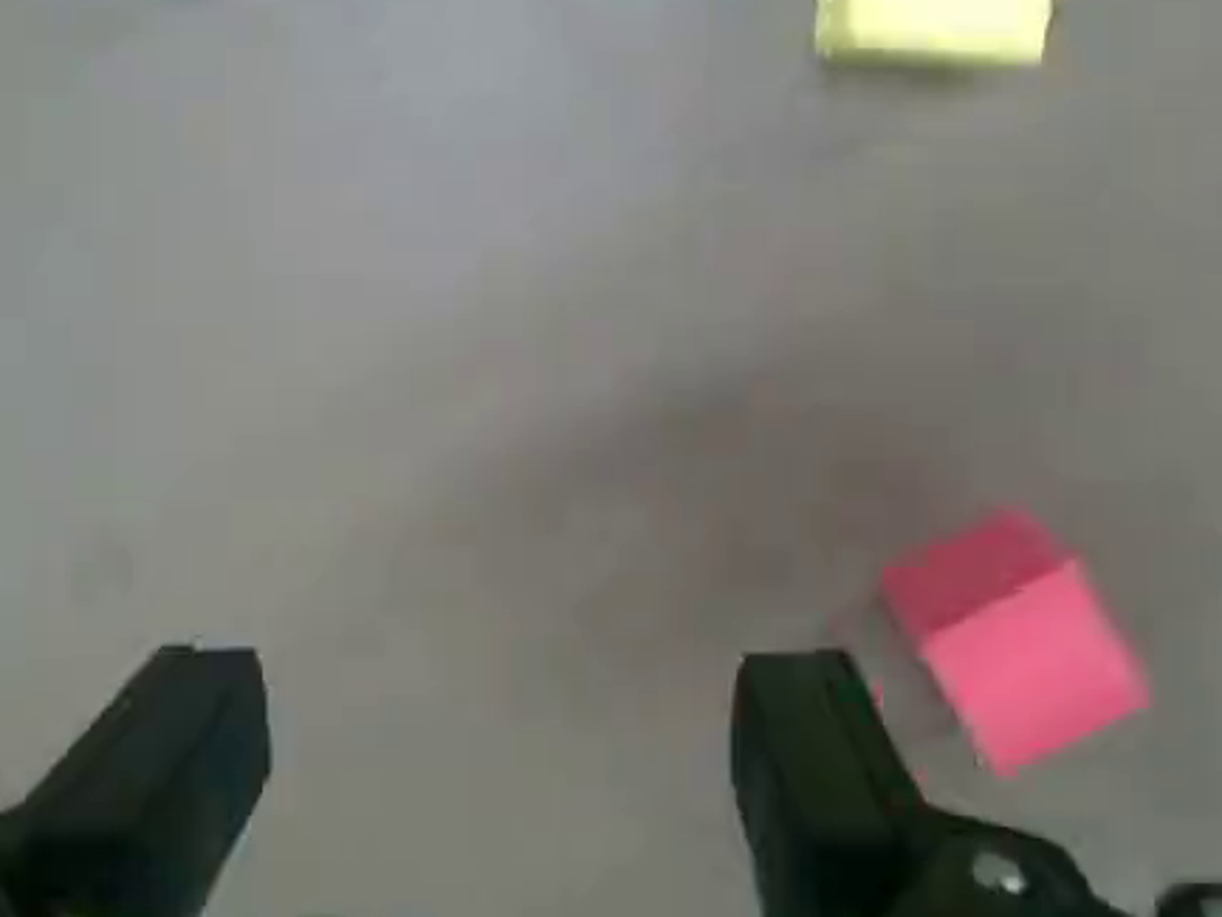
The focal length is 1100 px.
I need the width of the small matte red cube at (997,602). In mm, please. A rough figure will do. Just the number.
61

